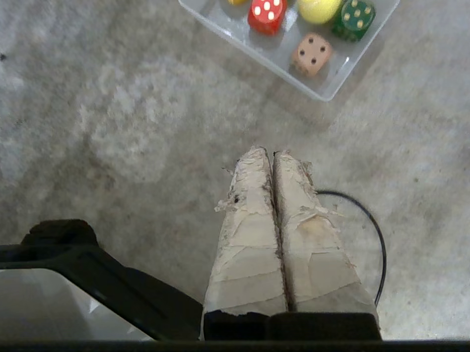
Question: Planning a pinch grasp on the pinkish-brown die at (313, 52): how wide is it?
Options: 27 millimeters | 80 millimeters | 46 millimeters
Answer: 46 millimeters

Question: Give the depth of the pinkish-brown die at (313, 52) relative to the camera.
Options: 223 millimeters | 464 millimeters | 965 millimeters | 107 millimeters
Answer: 464 millimeters

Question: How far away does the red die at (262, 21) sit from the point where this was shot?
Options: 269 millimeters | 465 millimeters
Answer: 465 millimeters

